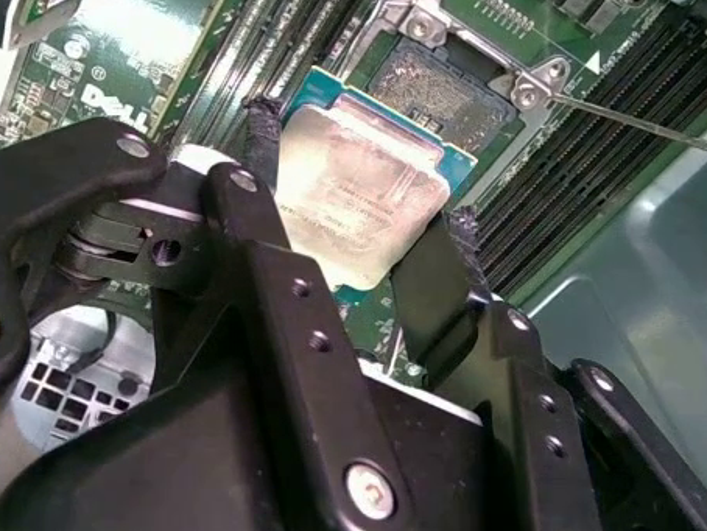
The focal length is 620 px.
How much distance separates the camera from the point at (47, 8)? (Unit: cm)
14.4 centimeters
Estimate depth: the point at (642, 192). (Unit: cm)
25.1 centimeters
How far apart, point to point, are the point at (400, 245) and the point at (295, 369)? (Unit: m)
0.087 meters
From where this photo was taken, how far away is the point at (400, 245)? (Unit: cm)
15.4 centimeters
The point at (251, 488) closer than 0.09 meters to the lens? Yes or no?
yes
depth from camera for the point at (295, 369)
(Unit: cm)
7.1 centimeters
